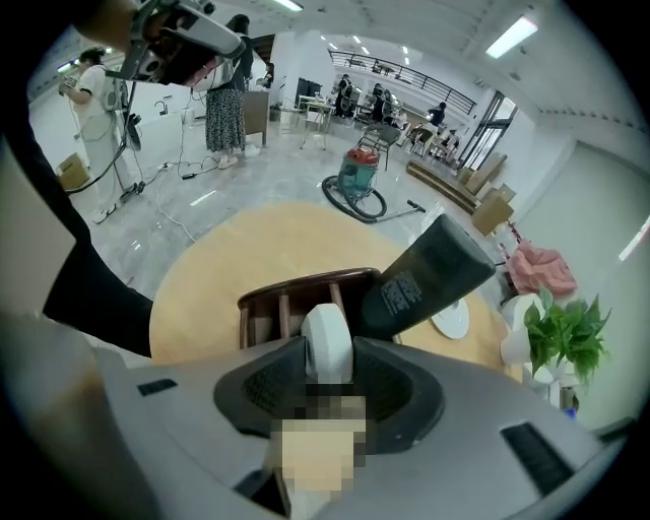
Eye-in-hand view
From the holder @ (271, 300) to the spot at pixel (399, 286) it is 120 mm.
The holder @ (271, 300) is at a depth of 149 mm.
From the lens, the spot at pixel (446, 217) is about 82 mm away.
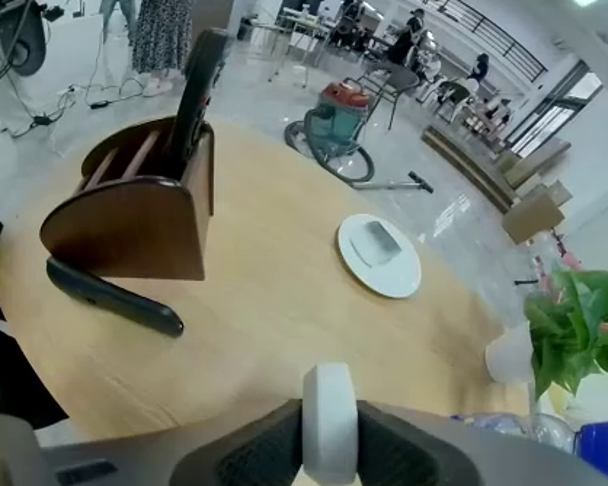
From the spot at pixel (502, 275) to the spot at pixel (456, 253) it is 684 mm.
The spot at pixel (485, 160) is at a depth of 3179 mm.
From the lens, the spot at pixel (502, 275) is about 1435 mm away.
